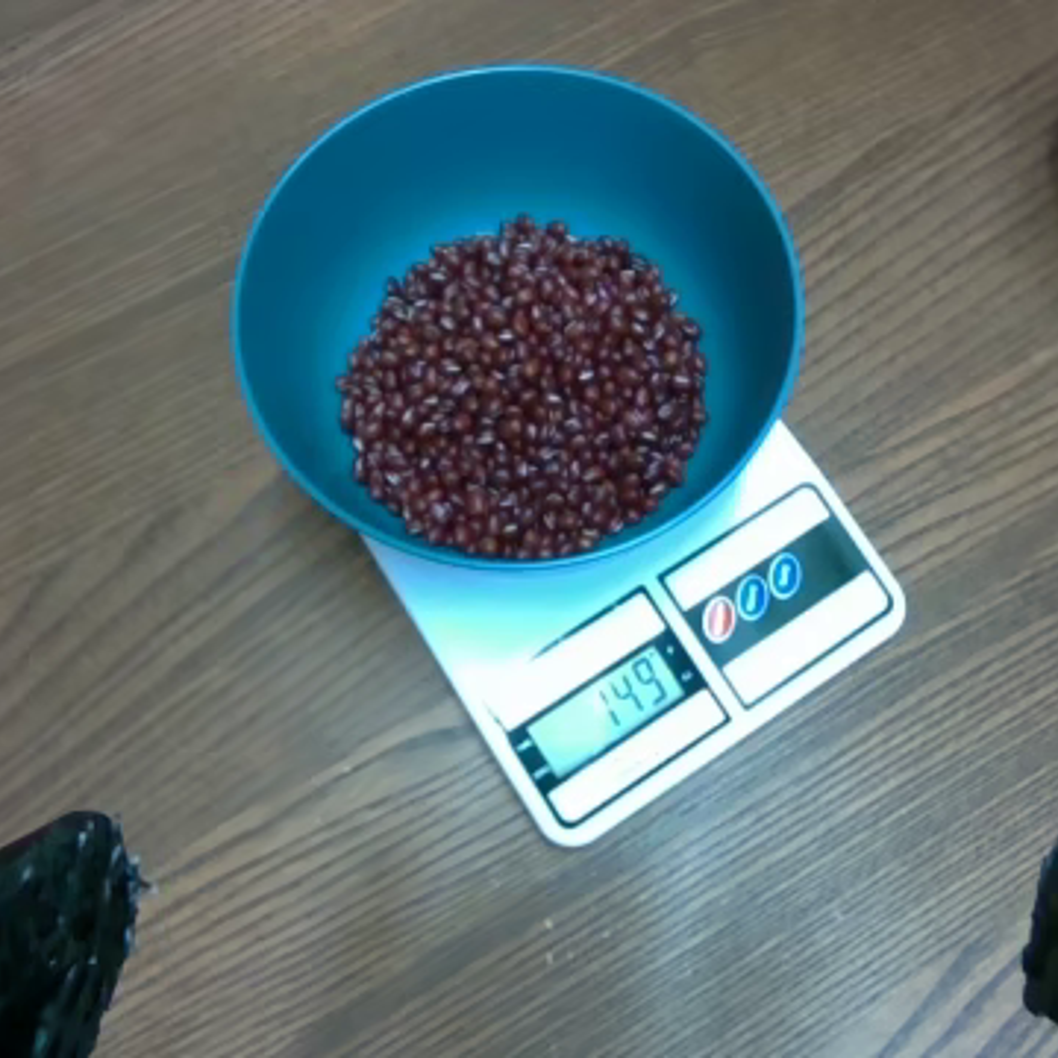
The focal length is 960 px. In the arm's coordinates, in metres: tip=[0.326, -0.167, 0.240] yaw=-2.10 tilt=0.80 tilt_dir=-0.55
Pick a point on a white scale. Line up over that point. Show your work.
White scale: at (624, 659)
Going straight down, the gripper lands at: (584, 875)
Error right in the picture ≈ 0.013 m
Error up in the picture ≈ 0.070 m
Picture right, in the arm's axes = (cos(yaw), sin(yaw)) = (cos(-2.10), sin(-2.10)) = (-0.505, -0.863)
Picture up, in the arm's axes = (-sin(yaw), cos(yaw)) = (0.863, -0.505)
Move = error right × picture right + error up × picture up = 0.013 × (-0.505, -0.863) + 0.070 × (0.863, -0.505) = (0.054, -0.047) m
Goal = tip + move = (0.326, -0.167) + (0.054, -0.047) = (0.380, -0.214) m
Distance to move = √(0.054² + (-0.047)²) = 0.072 m
Lined up to begin with (within 0.02 m)? 0.072 ≥ 0.02, so no
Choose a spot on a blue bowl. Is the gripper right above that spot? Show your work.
Blue bowl: at (545, 142)
Going straight down, the gripper lands at: (584, 875)
Error right in the picture ≈ -0.016 m
Error up in the picture ≈ 0.237 m
Picture right, in the arm's axes = (cos(yaw), sin(yaw)) = (cos(-2.10), sin(-2.10)) = (-0.505, -0.863)
Picture up, in the arm's axes = (-sin(yaw), cos(yaw)) = (0.863, -0.505)
Move = error right × picture right + error up × picture up = -0.016 × (-0.505, -0.863) + 0.237 × (0.863, -0.505) = (0.213, -0.106) m
Goal = tip + move = (0.326, -0.167) + (0.213, -0.106) = (0.539, -0.273) m
Distance to move = √(0.213² + (-0.106)²) = 0.238 m
Lined up (within 0.02 m)? 0.238 ≥ 0.02, so no
